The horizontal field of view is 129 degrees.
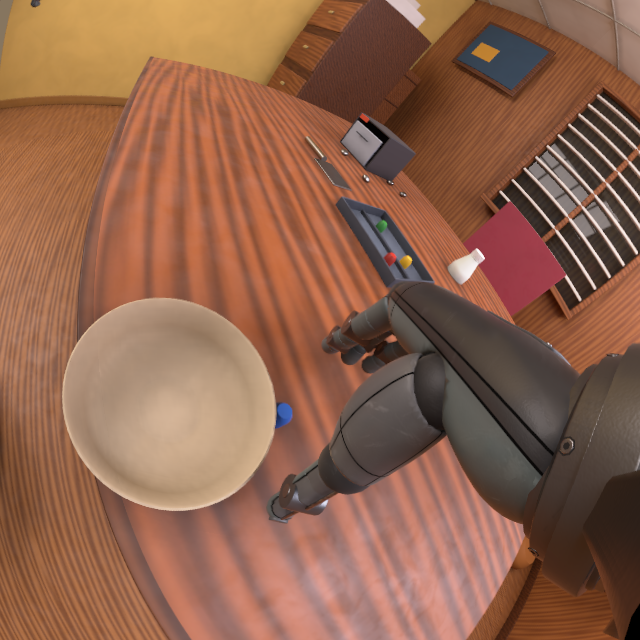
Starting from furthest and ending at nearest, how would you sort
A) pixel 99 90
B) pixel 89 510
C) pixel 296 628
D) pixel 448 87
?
pixel 448 87, pixel 99 90, pixel 89 510, pixel 296 628

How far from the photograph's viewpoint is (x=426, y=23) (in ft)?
5.524

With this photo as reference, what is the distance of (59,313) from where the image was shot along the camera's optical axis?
0.735m

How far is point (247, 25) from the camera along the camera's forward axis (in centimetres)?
141.9

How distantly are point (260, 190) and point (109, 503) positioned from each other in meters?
0.408

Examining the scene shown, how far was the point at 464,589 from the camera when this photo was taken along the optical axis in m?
0.189

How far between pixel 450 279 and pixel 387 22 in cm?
212.9

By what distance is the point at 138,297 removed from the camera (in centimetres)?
20.1

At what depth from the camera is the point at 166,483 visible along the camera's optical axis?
131 millimetres

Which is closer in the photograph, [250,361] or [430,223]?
[250,361]

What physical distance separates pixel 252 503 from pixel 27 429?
0.947 meters

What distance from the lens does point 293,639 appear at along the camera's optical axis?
10.9 centimetres

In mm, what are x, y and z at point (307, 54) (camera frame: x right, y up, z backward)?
(-96, 2033, -1495)

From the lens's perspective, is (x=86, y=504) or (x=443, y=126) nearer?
(x=86, y=504)

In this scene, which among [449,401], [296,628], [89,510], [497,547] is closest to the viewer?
[449,401]

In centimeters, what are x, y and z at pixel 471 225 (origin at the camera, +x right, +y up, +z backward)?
(133.4, 83.2, -215.8)

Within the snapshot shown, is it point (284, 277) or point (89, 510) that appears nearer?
point (284, 277)

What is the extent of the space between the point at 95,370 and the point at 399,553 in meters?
0.287

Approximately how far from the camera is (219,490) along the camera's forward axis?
12.9 centimetres

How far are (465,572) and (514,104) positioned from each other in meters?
3.030

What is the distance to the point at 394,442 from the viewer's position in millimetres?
84

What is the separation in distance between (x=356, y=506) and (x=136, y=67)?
3003 mm

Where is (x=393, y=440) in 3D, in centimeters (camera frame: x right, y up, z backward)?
(2.4, -3.9, -8.4)
